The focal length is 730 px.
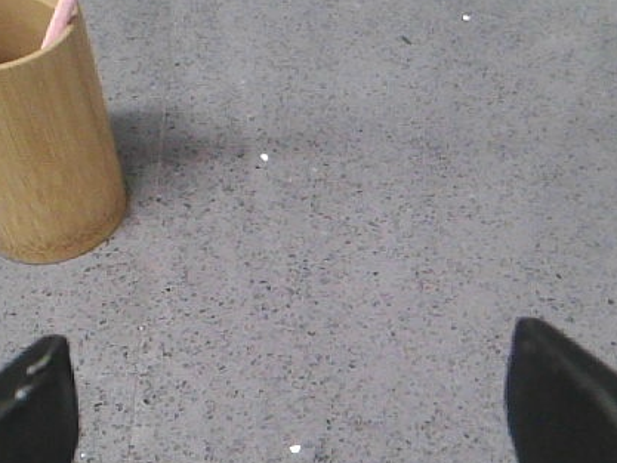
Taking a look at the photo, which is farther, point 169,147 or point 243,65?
point 243,65

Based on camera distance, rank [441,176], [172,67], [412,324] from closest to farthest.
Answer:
[412,324]
[441,176]
[172,67]

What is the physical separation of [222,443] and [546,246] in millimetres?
200

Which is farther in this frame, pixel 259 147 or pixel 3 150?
pixel 259 147

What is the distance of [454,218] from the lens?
0.41 meters

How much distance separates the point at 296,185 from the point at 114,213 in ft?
0.34

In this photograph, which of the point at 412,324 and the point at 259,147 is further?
the point at 259,147

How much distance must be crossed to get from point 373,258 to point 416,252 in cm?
2.4

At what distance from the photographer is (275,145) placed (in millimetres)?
442

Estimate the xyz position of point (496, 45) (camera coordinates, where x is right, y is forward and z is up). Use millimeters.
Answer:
(132, 511, 131)

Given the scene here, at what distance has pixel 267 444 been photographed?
326 millimetres

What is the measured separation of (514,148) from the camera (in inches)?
17.57

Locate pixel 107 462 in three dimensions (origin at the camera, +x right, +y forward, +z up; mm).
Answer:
(-86, 319, -98)

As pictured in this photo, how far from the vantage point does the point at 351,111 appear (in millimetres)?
464

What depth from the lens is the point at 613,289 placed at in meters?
0.38

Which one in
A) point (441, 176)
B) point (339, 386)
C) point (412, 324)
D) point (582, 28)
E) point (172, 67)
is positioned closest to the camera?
point (339, 386)

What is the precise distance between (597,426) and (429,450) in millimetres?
250

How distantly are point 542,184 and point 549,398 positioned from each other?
1.140 ft

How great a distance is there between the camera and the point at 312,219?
407 millimetres

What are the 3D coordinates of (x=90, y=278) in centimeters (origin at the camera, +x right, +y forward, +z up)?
(-11.2, 37.7, -2.4)

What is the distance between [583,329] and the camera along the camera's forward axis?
1.203 feet

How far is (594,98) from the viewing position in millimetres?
477

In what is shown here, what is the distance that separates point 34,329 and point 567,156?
315 mm
